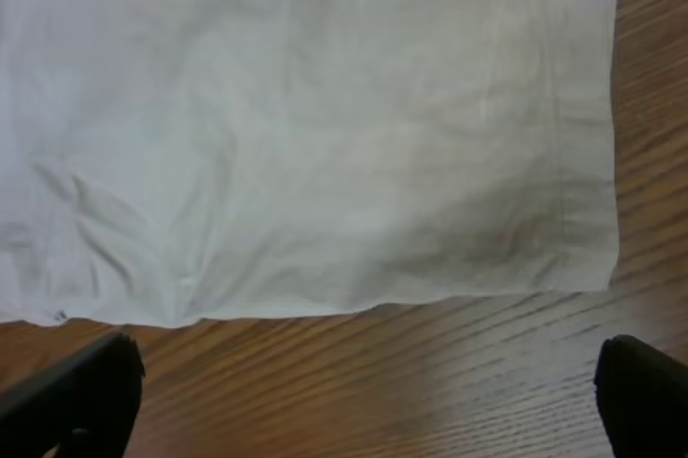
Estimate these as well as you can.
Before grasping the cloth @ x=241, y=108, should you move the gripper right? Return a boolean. false
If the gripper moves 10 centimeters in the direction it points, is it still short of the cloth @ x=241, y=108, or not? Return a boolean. true
